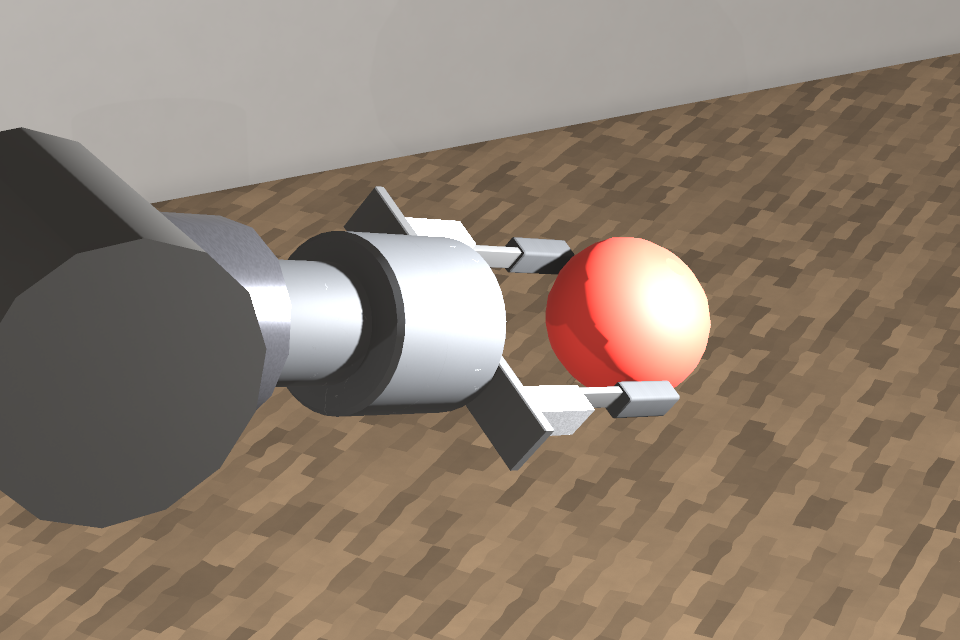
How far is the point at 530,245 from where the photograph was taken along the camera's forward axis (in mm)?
936

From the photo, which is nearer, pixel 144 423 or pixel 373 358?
pixel 144 423

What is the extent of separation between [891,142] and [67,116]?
4.576ft

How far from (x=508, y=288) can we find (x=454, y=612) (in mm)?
843

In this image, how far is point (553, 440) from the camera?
273.7 cm

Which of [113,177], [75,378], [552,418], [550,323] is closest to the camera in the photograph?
[75,378]

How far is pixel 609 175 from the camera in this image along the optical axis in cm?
353.1

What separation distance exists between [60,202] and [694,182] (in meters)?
2.887

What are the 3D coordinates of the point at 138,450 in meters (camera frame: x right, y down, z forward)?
(-0.107, 0.041, 0.672)

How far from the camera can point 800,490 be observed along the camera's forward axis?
2.631 metres

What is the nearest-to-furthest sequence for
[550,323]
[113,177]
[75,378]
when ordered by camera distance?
[75,378]
[113,177]
[550,323]

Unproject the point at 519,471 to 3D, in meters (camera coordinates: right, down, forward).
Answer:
(0.049, 0.189, 2.667)

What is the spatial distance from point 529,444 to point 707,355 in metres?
2.150

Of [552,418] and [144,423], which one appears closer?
[144,423]

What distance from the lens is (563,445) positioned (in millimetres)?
2726

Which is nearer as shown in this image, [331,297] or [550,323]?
[331,297]

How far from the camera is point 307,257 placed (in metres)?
0.810

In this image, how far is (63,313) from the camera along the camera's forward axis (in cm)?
63.9

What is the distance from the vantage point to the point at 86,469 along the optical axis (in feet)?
2.182

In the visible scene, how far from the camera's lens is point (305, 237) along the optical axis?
10.818ft

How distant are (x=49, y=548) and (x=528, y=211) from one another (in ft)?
3.785

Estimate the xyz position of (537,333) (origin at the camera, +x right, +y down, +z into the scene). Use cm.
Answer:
(8.1, 1.9, 301.0)
